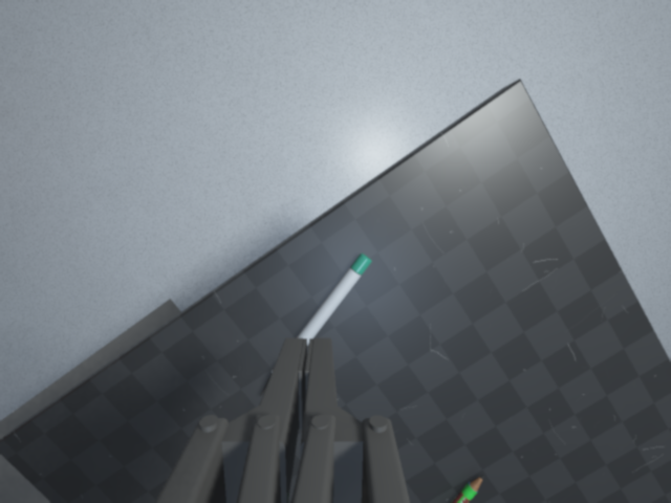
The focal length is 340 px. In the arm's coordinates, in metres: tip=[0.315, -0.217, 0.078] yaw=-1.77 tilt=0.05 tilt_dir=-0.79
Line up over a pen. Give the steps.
Pen: at (333, 300)
Going straight down, the gripper lands at: (316, 280)
Offset right in the image ~ 0.014 m
Offset up in the image ~ -0.012 m
Image right, in the arm's axes = (cos(yaw), sin(yaw)) = (cos(-1.77), sin(-1.77)) = (-0.198, -0.980)
Image up, in the arm's axes = (-sin(yaw), cos(yaw)) = (0.980, -0.198)
Move = offset right * image right + offset up * image up = 0.014 * (-0.198, -0.980) + (-0.012) * (0.980, -0.198) = (-0.015, -0.011) m
New position = tip + move = (0.315, -0.217) + (-0.015, -0.011) = (0.300, -0.228) m
Length of the move = sqrt((-0.015)**2 + (-0.011)**2) = 0.019 m
Lined up to begin with (within 0.02 m)? 0.019 < 0.02, so yes
